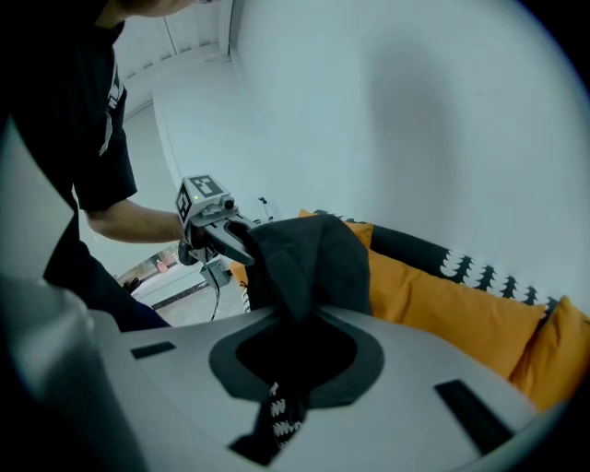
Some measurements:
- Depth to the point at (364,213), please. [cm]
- It's about 54.5 centimeters away.
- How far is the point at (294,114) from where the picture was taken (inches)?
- 25.6 inches or so.
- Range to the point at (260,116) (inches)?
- The depth is 39.7 inches.
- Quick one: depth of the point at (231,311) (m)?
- Around 1.151 meters.
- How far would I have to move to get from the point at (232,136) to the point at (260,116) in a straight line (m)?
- It comes to 0.431 meters.
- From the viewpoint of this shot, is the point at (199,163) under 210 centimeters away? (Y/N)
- Y.
